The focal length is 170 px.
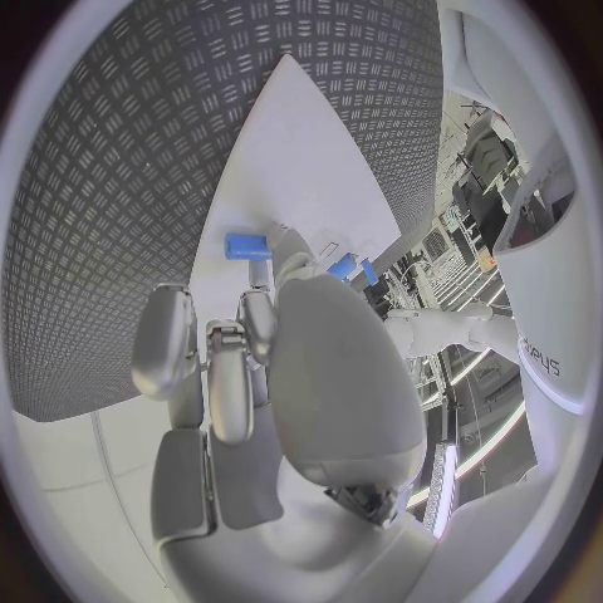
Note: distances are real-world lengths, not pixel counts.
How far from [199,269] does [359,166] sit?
0.155 metres

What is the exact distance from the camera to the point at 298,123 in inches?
3.02

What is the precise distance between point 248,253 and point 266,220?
0.026 metres

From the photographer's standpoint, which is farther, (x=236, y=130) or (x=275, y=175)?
(x=275, y=175)

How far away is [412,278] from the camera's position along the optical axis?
0.698m

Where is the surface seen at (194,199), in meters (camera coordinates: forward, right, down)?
(0.085, -0.062, -0.049)

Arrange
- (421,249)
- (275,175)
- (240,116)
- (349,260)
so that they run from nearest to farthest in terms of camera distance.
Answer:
(240,116) < (275,175) < (349,260) < (421,249)

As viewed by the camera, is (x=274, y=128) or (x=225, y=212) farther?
(x=225, y=212)

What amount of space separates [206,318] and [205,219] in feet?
0.407

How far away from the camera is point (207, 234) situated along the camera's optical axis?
0.356 ft

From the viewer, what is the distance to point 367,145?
4.23 inches

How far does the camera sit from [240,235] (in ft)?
0.400

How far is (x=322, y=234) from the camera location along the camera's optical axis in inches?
7.02

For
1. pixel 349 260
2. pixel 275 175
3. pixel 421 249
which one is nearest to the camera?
pixel 275 175

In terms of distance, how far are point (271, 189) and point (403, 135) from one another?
129mm

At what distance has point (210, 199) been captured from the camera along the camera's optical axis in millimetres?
92

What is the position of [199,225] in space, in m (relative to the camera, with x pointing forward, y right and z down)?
(0.101, -0.067, -0.042)

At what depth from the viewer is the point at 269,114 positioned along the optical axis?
67 mm

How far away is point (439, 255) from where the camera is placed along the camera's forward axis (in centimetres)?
177.2

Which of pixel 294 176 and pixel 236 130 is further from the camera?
pixel 294 176

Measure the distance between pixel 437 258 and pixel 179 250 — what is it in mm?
2638

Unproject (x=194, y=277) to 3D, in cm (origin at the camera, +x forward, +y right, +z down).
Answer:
(13.5, -9.1, -1.7)

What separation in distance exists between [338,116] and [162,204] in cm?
11.5
